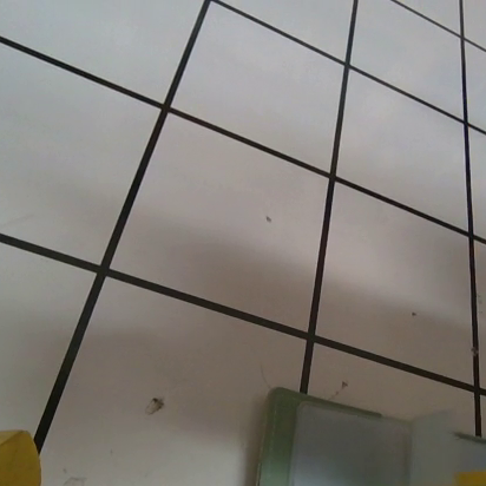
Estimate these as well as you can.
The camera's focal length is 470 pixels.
**Aligning with the holder seen at <340, 484>. Lateral correction? Vertical correction? Answer in inches.**
right by 1.3 and down by 3.7

**How much reach is still needed along the approach axis to get level with the holder seen at <340, 484>? Answer in inches. Leave out the unit.**
2.9

